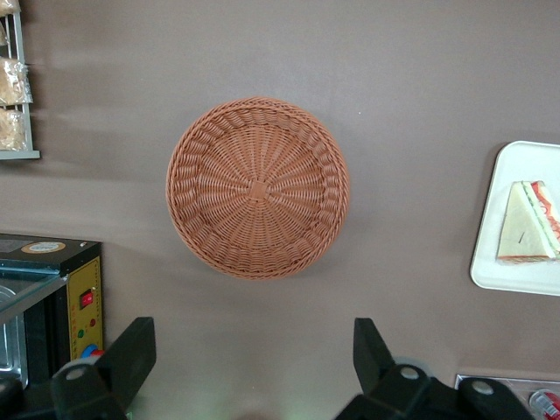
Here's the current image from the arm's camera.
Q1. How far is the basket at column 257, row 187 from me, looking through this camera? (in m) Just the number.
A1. 0.58

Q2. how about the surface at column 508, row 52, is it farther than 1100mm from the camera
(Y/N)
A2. N.

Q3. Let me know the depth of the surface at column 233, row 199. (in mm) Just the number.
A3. 586

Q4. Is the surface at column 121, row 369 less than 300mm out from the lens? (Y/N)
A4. Y.

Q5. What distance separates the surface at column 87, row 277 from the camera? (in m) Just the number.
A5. 0.57

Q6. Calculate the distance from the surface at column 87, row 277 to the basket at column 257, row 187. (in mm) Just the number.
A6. 328

